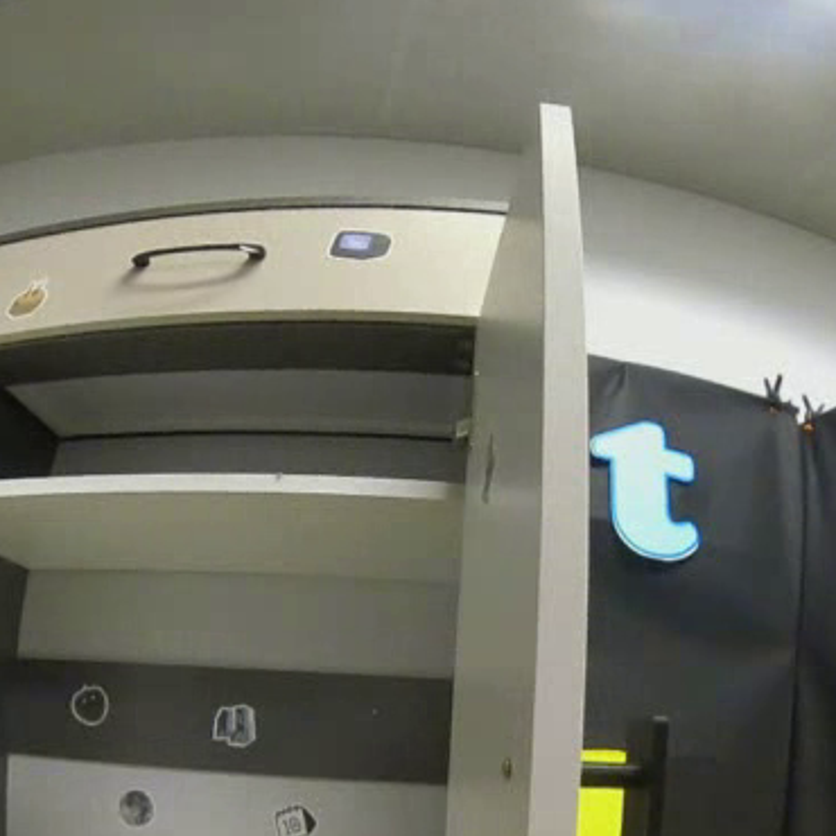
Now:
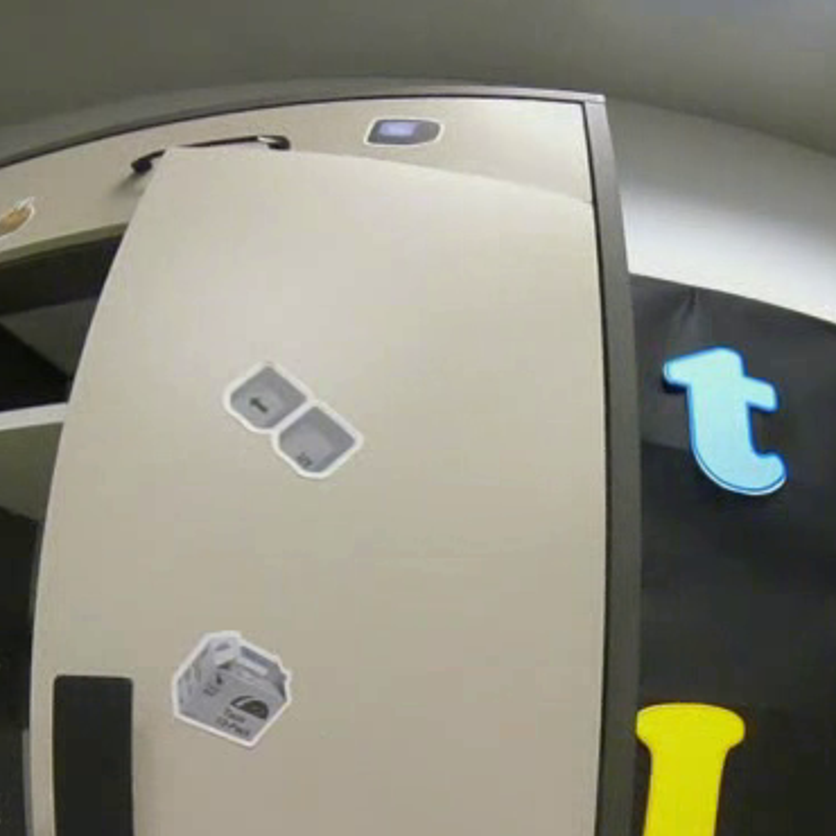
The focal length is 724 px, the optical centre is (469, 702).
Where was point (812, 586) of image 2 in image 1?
[722, 641]
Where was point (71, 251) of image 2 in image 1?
[78, 337]
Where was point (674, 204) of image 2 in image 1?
[627, 275]
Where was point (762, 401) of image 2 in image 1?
[681, 472]
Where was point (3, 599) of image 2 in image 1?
out of view
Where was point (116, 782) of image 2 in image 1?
moved
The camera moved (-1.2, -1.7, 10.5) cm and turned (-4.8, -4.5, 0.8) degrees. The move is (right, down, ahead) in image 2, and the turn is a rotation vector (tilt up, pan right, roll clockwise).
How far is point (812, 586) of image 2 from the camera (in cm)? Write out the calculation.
Same point in image 1: (722, 641)
Lens distortion: too large to triangulate
Estimated depth ≈ 102.5 cm
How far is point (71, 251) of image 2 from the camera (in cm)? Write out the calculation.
Same point in image 1: (78, 337)
Lens distortion: too large to triangulate
Estimated depth ≈ 35.6 cm
